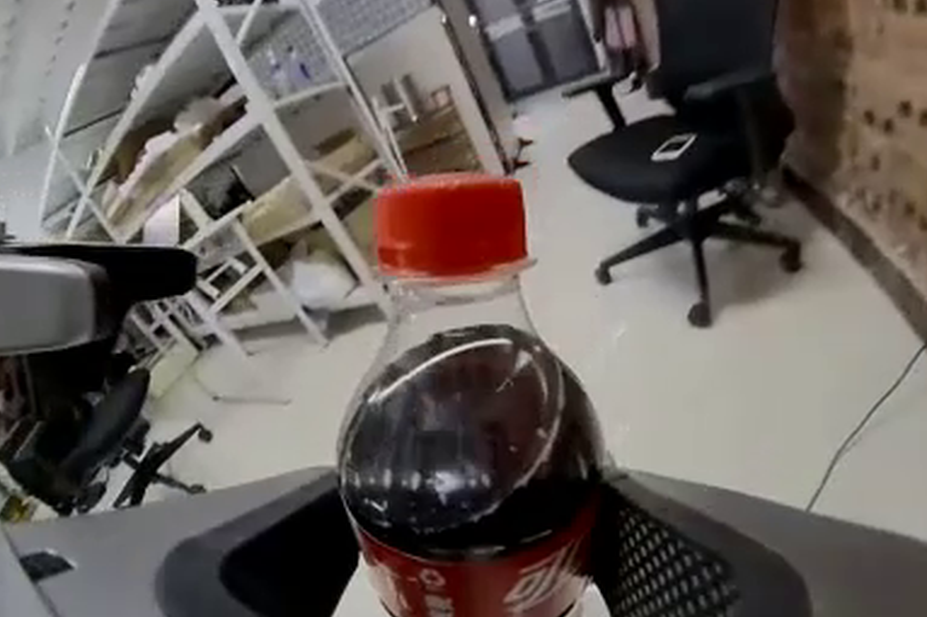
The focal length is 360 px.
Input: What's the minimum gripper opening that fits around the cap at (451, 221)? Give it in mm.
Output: That'd be about 21 mm.
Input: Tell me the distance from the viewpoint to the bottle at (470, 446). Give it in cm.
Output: The camera is 7.5 cm from the bottle at (470, 446).
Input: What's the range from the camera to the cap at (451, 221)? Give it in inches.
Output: Looks like 2.9 in.
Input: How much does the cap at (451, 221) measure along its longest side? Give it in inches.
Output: About 1.3 in.
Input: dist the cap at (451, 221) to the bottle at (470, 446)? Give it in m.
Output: Best guess: 0.049 m.
